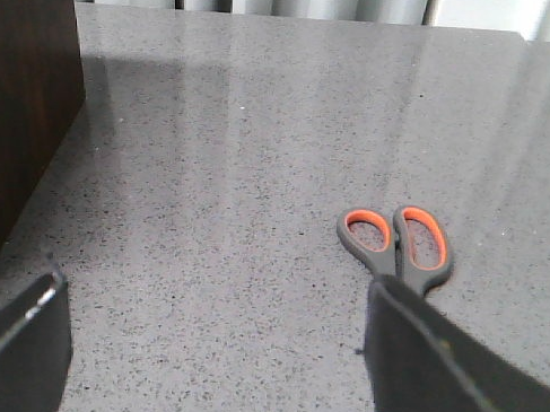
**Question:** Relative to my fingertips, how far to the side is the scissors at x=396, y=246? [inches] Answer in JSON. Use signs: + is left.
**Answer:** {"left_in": -4.9}

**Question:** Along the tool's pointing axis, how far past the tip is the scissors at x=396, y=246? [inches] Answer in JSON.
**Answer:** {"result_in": 9.8}

